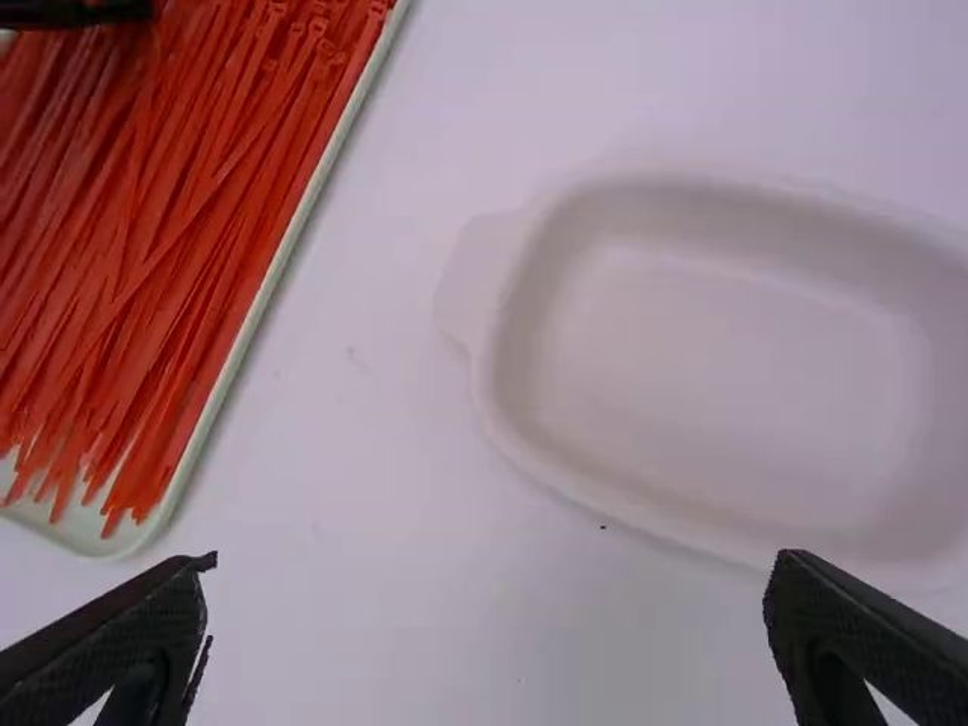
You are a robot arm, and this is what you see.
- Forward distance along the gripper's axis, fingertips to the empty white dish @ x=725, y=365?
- 0.161 m
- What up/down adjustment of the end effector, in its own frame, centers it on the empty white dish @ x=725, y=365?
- Down by 0.037 m
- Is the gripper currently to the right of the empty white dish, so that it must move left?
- No
